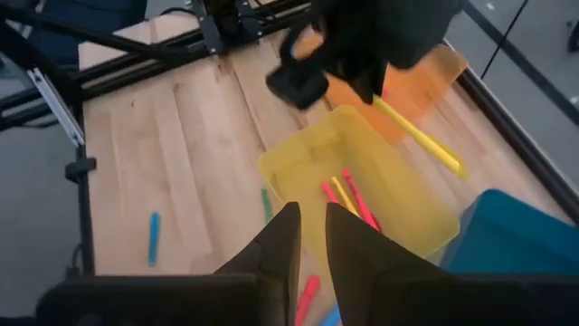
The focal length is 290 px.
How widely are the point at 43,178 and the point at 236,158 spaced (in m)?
1.587

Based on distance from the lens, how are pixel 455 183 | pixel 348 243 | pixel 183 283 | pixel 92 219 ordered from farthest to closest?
pixel 92 219 → pixel 455 183 → pixel 348 243 → pixel 183 283

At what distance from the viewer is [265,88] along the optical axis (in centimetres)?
59.8

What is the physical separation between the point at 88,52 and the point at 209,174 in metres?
0.466

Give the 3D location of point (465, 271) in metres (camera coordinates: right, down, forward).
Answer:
(0.261, 0.156, 0.426)

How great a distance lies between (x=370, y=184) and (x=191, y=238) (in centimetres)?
31.2

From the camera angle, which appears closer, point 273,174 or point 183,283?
point 183,283

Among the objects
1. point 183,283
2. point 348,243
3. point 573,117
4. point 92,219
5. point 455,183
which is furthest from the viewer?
point 573,117

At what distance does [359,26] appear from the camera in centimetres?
22.3

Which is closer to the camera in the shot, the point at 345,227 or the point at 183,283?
the point at 183,283

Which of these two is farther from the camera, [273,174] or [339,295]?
[273,174]

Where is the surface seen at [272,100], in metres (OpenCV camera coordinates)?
(-0.029, -0.128, 0.584)

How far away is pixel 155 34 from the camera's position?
695 mm

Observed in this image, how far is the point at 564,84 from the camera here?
1.483m

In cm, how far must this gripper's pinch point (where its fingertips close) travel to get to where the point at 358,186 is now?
39.9

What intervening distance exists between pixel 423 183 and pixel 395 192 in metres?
0.049

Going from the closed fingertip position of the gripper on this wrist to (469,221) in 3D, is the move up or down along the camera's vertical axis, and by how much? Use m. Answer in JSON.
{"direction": "down", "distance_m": 0.057}

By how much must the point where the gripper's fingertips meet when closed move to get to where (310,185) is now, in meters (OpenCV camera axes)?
(0.029, 0.016, 0.393)

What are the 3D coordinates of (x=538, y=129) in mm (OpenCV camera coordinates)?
(1216, -173, 1402)

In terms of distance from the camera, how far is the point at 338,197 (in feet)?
1.595

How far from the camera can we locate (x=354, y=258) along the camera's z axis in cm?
7.3

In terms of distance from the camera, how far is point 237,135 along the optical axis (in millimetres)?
559

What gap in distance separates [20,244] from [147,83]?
4.540 ft

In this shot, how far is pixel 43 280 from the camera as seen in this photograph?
132.7 cm

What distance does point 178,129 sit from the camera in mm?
579

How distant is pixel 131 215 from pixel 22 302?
51.28 inches

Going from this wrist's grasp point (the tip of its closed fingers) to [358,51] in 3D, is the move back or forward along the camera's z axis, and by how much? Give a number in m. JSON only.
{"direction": "forward", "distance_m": 0.129}
